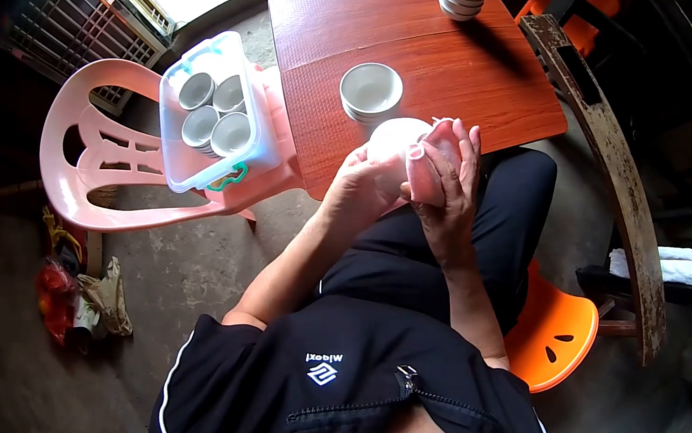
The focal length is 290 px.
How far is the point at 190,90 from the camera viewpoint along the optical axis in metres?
0.582

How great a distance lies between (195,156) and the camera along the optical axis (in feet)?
1.930

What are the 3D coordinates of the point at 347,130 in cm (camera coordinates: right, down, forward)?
(0.1, -16.1, 52.7)

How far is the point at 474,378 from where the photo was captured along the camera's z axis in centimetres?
24.2

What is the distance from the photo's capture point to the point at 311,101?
1.772 feet

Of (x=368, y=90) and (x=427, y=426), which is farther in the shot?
(x=368, y=90)

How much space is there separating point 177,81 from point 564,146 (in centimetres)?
139.7

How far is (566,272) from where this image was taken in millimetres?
967

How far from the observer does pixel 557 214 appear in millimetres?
978

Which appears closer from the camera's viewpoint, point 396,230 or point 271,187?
point 396,230

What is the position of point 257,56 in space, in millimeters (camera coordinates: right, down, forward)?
(-452, -769, 1204)

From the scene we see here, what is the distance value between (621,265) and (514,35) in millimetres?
831

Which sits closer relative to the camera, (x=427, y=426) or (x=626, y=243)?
(x=427, y=426)

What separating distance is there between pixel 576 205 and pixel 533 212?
0.801 meters

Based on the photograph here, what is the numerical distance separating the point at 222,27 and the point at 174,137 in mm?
1075

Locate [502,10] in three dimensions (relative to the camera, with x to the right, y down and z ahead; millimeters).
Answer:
(377, -516, 499)

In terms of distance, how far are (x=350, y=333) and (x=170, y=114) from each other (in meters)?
0.607

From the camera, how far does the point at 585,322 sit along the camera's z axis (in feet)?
1.582

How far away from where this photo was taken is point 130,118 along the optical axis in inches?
46.76

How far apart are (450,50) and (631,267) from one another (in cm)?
72.2

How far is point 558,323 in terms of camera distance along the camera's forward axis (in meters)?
0.556
